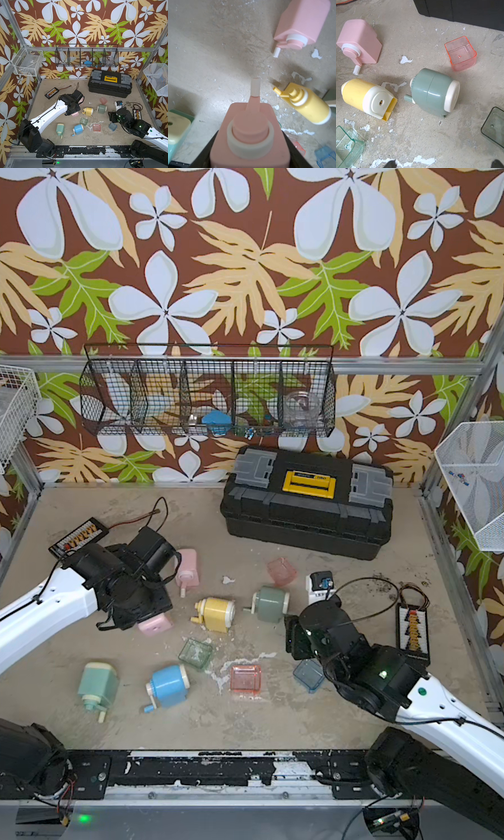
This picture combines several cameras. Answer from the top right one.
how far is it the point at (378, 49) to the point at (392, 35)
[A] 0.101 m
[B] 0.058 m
B
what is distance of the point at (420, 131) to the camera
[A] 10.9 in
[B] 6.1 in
A
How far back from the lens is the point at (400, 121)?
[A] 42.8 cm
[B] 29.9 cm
B
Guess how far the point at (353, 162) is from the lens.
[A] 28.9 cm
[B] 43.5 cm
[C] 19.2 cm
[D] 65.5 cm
A
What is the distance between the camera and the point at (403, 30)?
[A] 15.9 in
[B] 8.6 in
A
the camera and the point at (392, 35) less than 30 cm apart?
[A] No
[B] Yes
A
